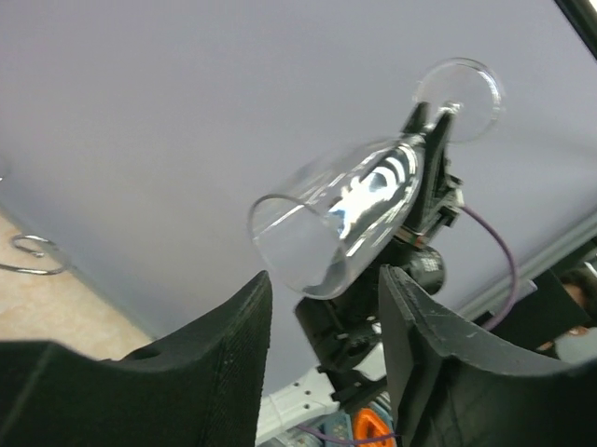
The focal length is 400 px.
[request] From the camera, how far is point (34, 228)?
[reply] The scene depth at point (34, 228) is 0.84 meters.
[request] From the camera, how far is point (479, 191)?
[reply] The scene depth at point (479, 191) is 0.71 meters.
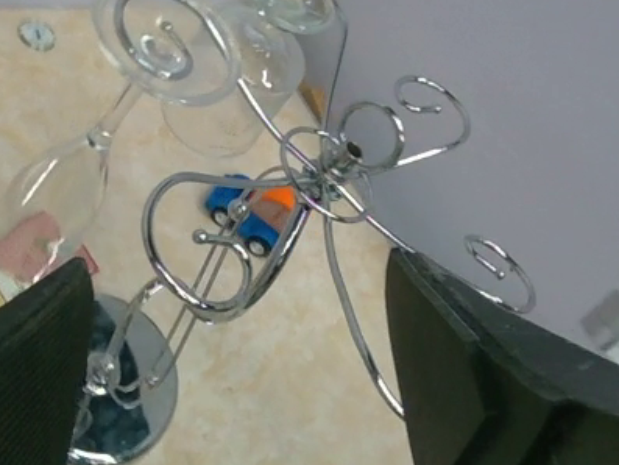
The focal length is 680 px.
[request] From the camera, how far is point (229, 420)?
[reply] The scene depth at point (229, 420) is 0.61 meters.
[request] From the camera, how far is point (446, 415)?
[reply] The scene depth at point (446, 415) is 0.11 meters.
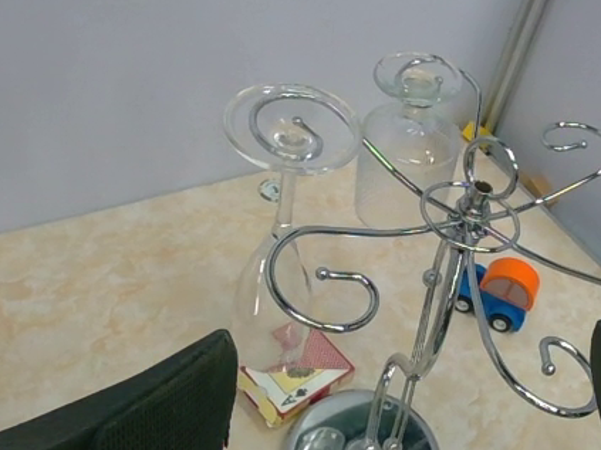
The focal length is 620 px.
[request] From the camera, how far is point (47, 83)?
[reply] The scene depth at point (47, 83) is 0.63 meters.
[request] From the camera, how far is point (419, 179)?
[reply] The scene depth at point (419, 179) is 0.40 meters.
